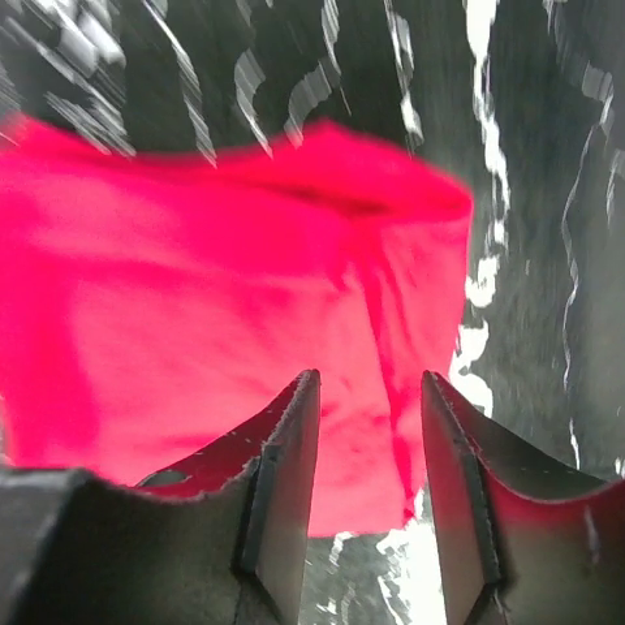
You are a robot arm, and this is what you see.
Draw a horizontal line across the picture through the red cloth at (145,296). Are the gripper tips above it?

no

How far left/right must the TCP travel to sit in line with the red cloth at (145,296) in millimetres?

106 left

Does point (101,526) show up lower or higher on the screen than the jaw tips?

lower

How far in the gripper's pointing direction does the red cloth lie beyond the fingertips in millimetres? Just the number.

80

